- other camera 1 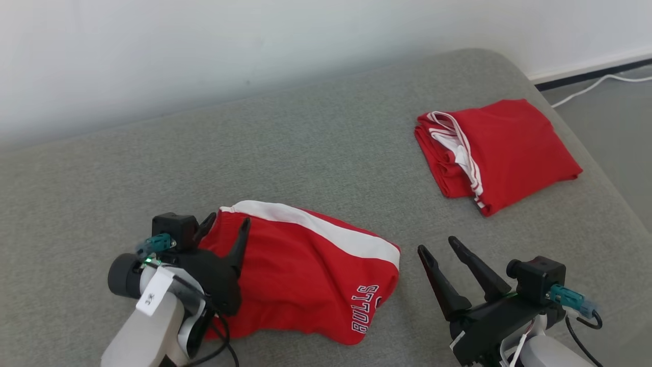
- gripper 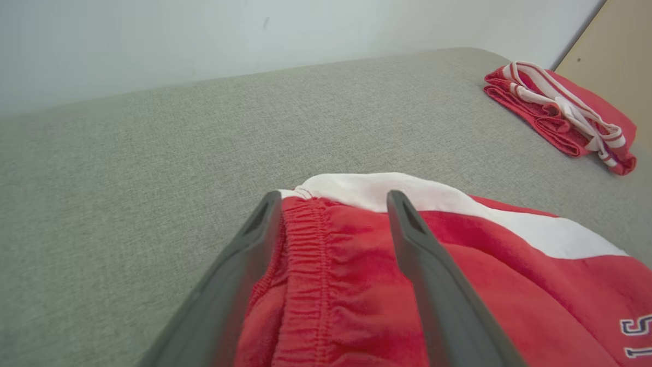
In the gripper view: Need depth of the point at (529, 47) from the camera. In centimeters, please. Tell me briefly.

That's 83.6 cm.

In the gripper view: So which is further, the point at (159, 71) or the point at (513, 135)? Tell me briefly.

I think the point at (159, 71).

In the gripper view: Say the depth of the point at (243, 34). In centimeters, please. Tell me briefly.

Its depth is about 38.4 cm.

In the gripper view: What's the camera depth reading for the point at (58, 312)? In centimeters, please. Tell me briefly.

That's 11.5 cm.

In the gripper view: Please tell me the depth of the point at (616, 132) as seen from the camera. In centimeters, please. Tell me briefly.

Approximately 24.1 cm.

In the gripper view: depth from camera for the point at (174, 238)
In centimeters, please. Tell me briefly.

I'd say 14.4 cm.

